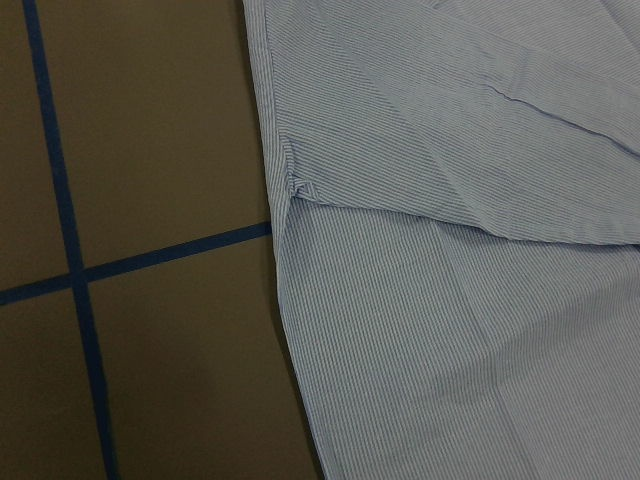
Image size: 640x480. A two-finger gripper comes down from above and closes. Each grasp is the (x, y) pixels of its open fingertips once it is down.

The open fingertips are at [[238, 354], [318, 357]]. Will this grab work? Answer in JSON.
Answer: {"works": false, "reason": "slips"}

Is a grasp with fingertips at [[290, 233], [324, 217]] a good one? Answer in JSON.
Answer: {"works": false, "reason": "finger_hits_object"}

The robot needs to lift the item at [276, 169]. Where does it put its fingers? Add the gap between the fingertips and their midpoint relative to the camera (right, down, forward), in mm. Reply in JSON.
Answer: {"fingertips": [[258, 268], [298, 265]], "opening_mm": 27, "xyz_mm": [-29, 17, 317]}

